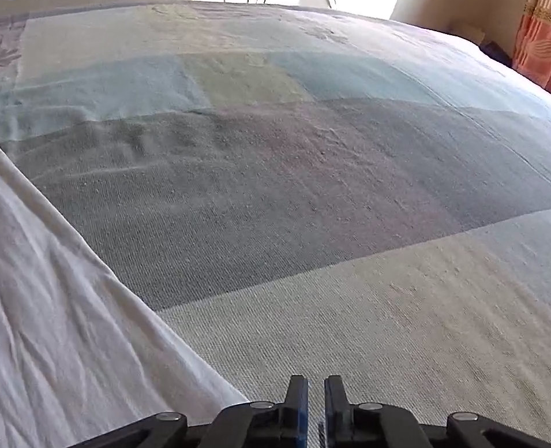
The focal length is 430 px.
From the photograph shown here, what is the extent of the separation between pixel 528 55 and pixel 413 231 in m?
2.05

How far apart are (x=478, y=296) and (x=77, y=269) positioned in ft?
0.83

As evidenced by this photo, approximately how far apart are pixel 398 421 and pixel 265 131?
0.34 meters

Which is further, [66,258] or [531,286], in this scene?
[531,286]

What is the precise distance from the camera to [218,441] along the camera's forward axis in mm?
75

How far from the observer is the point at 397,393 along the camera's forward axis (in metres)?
0.20

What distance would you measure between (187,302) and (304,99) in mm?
321

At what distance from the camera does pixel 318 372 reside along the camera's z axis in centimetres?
20.1

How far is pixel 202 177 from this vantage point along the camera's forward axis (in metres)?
0.32

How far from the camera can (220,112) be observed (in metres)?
0.41

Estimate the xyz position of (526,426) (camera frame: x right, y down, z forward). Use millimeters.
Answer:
(138, 108, 188)

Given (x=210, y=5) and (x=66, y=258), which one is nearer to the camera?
(x=66, y=258)

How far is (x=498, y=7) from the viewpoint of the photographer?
201.2cm

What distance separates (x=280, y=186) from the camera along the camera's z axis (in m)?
0.33

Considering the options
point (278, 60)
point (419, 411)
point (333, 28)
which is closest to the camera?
point (419, 411)

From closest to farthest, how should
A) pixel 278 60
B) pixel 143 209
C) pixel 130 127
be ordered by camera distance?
pixel 143 209 → pixel 130 127 → pixel 278 60

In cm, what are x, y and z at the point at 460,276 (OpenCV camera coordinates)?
(12.7, 3.4, 27.6)

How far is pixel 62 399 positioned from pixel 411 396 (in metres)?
0.17

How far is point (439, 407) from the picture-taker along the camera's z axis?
0.19 metres

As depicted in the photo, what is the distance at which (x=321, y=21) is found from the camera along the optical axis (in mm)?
926

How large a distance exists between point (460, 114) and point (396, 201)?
314 mm

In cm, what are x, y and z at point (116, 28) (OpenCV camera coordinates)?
(-27.4, -34.0, 64.9)
